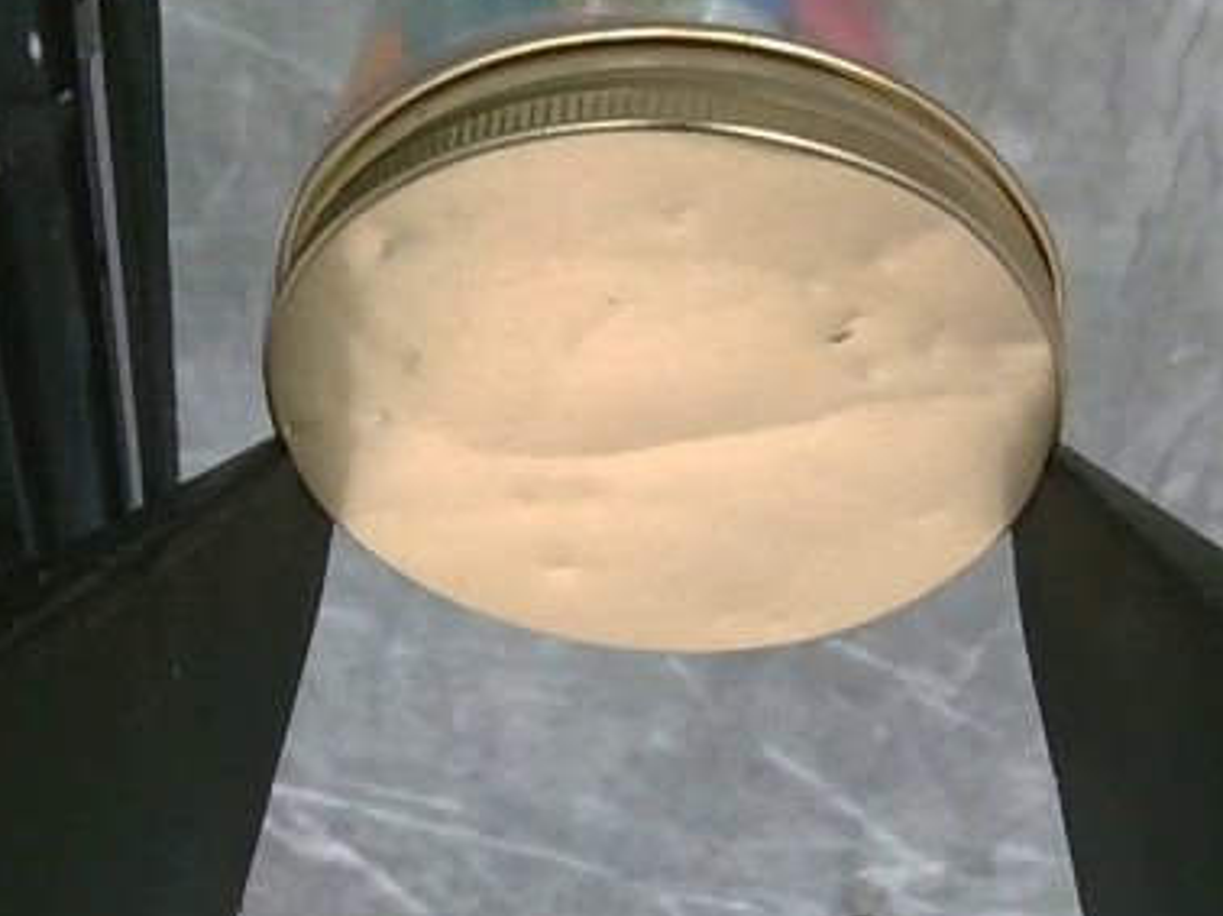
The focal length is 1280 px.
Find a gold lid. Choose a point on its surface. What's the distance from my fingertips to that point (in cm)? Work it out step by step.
Where the fingertips would meet: pixel (666, 468), depth ≈ 14.9 cm
Gold lid: pixel (668, 325), depth ≈ 12.2 cm
Forward = object depth − fingertip depth = 12.2 − 14.9 = -2.7 cm
Right of the fingertips ≈ 0.1 cm
Down from the fingertips ≈ -1.7 cm
Distance = √(forward² + right² + down²) = √((-2.7)² + 0.1² + (-1.7)²) = 3.2 cm
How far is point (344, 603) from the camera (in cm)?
27.8
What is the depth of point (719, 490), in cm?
13.7
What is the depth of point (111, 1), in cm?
18.8
